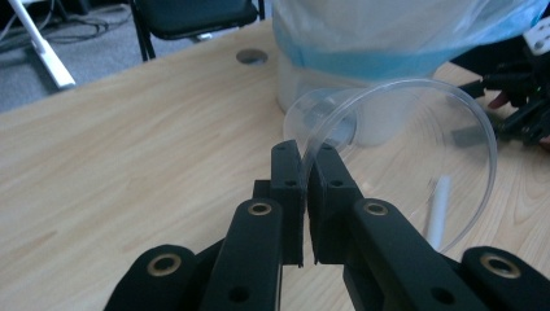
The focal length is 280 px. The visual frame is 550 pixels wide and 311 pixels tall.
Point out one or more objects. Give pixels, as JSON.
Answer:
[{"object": "clear cup", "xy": [401, 156]}]

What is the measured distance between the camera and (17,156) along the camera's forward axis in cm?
28.9

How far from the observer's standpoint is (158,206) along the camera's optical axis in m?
0.26

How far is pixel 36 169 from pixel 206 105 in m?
0.19

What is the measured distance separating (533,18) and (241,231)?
0.31m

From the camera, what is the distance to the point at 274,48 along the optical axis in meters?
0.46

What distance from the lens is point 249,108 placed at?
0.36 m

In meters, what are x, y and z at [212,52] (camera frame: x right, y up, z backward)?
(-0.099, 0.162, -0.440)

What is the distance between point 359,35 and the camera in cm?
20.9

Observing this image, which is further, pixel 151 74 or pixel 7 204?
pixel 151 74

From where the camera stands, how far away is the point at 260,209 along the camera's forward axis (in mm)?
76

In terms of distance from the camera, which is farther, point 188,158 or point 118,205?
point 188,158

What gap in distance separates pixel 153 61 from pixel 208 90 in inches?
4.36

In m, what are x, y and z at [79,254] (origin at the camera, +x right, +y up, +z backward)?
(-0.160, -0.081, -0.228)

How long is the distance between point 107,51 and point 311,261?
5.529ft

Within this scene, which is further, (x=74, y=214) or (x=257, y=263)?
(x=74, y=214)

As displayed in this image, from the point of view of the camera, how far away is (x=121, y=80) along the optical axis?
0.38 metres

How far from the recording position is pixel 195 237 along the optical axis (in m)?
0.24
